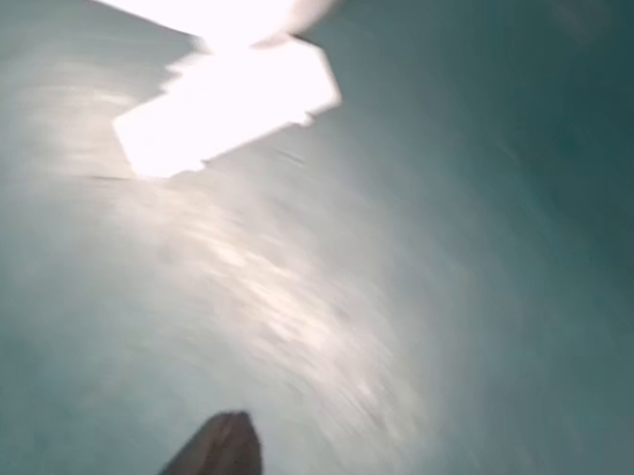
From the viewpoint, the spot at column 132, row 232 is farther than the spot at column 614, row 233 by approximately 3 centimetres.
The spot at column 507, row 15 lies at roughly 17 centimetres from the camera.
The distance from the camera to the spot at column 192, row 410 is 22 centimetres.
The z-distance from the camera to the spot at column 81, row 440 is 23 centimetres.
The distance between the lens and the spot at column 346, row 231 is 19 centimetres.
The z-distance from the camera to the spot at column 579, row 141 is 17 centimetres.
